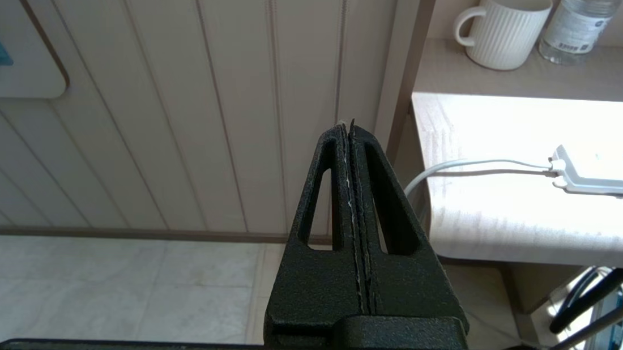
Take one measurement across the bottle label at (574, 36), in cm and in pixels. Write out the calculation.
Actual size ≈ 5.8 cm
Edge pixels: (571, 53), (580, 14)
Size in pixels = √((580 − 571)² + (53 − 14)²) = 40 px
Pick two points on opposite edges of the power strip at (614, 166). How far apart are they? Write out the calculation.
Actual size ≈ 5.8 cm
Edge pixels: (613, 194), (615, 145)
Size in pixels = √((615 − 613)² + (194 − 145)²) = 49 px
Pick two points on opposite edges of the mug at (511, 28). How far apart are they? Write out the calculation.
Actual size ≈ 10.8 cm
Edge pixels: (470, 8), (535, 40)
Size in pixels = √((535 − 470)² + (40 − 8)²) = 72 px
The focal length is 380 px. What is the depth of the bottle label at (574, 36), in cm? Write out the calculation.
Depth = focal length × actual size ÷ size in pixels = 380 × 5.8 ÷ 40 = 55.1 cm
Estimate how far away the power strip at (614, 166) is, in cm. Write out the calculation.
Depth = focal length × actual size ÷ size in pixels = 380 × 5.8 ÷ 49 = 45.0 cm
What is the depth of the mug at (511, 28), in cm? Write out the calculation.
Depth = focal length × actual size ÷ size in pixels = 380 × 10.8 ÷ 72 = 57.0 cm
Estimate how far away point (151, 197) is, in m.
1.127
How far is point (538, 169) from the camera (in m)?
0.456
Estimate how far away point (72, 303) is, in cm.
113.5
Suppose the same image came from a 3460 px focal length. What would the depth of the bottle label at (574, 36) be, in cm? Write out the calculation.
Depth = focal length × actual size ÷ size in pixels = 3460 × 5.8 ÷ 40 = 501.7 cm
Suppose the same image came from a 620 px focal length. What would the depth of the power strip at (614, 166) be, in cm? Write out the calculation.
Depth = focal length × actual size ÷ size in pixels = 620 × 5.8 ÷ 49 = 73.4 cm
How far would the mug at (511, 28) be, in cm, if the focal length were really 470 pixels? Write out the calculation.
Depth = focal length × actual size ÷ size in pixels = 470 × 10.8 ÷ 72 = 70.5 cm
